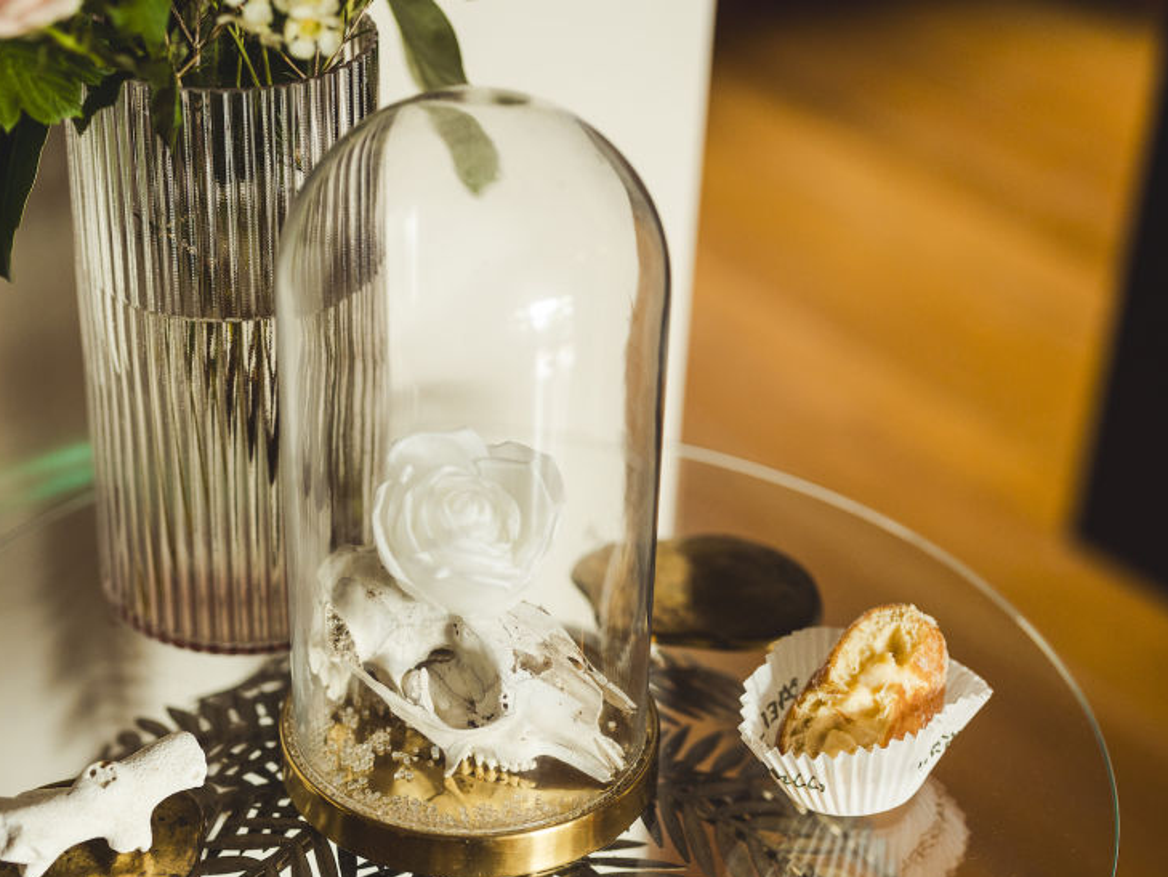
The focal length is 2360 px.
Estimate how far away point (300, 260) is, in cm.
73.4
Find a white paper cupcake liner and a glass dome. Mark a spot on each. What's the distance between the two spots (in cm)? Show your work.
White paper cupcake liner: pixel (862, 765), depth ~ 74.0 cm
Glass dome: pixel (473, 483), depth ~ 71.6 cm
Gap across the image ~ 15.1 cm
Depth gap = 74.0 - 71.6 = 2.4 cm
Straight-line distance = sqrt(gap across the image**2 + depth gap**2) = sqrt(15.1**2 + 2.4**2) = 15.3 cm
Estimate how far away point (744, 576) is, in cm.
85.8
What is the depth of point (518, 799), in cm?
71.6
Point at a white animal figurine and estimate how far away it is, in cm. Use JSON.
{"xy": [77, 807], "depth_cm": 70.3}
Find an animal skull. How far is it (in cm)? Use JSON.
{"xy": [465, 674], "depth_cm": 72.5}
